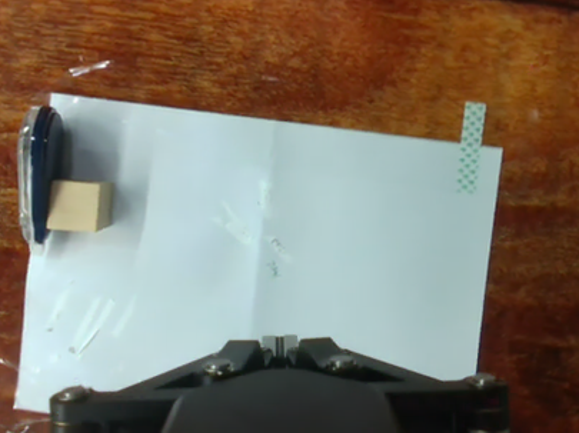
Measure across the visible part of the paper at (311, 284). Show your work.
True span ~ 28.9 cm
Edges: (45, 252), (482, 305)
Span in pixels = sqrt((482 - 45)**2 + (305 - 252)**2) = 440 px
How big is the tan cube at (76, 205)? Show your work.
True span ~ 3.6 cm
Edges: (51, 205), (111, 207)
Span in pixels = sqrt((111 - 51)**2 + (207 - 205)**2) = 60 px
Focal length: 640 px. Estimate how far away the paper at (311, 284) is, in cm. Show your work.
Distance from the camera = focal length * true span / span in pixels = 640 * 28.9 / 440 = 42.0 cm
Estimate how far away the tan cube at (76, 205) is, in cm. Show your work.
Distance from the camera = focal length * true span / span in pixels = 640 * 3.6 / 60 = 38.4 cm
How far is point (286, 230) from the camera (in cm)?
42.5
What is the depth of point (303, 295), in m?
0.426
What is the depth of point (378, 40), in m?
0.422
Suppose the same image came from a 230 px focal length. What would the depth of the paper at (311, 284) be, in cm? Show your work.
Distance from the camera = focal length * true span / span in pixels = 230 * 28.9 / 440 = 15.1 cm
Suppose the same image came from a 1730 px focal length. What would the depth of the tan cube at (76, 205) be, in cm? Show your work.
Distance from the camera = focal length * true span / span in pixels = 1730 * 3.6 / 60 = 103.8 cm
